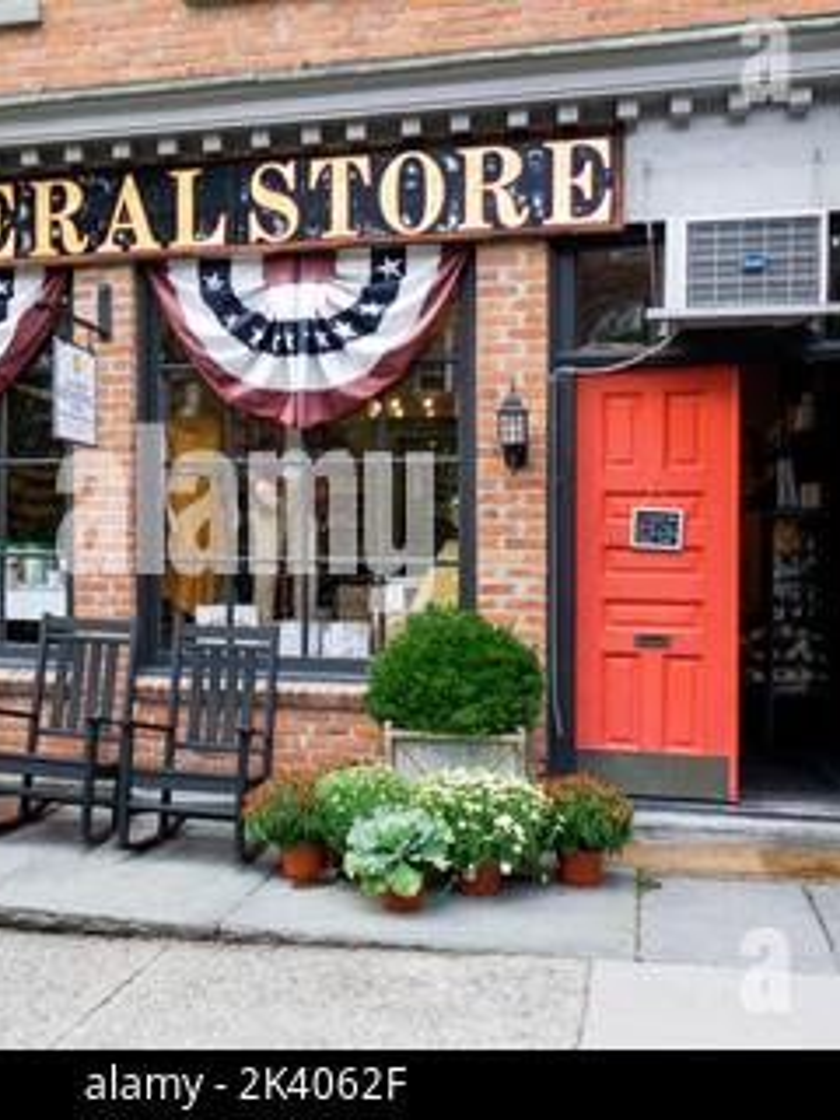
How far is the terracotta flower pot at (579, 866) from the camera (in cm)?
689.8
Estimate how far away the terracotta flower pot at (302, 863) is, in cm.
695.3
